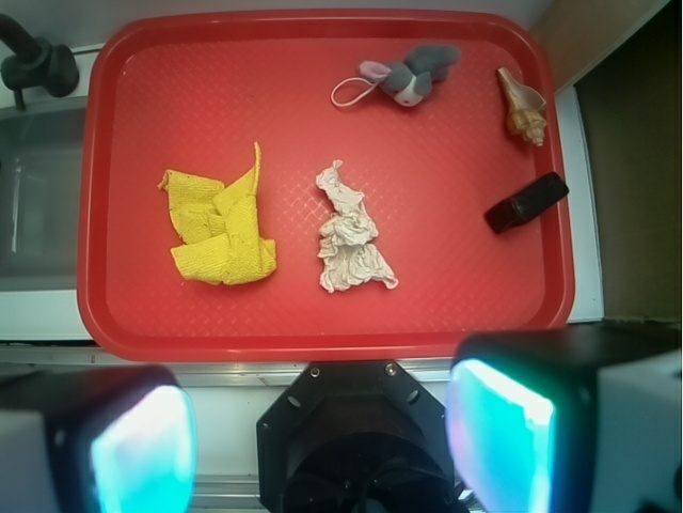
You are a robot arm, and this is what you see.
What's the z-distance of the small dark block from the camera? 0.260 m
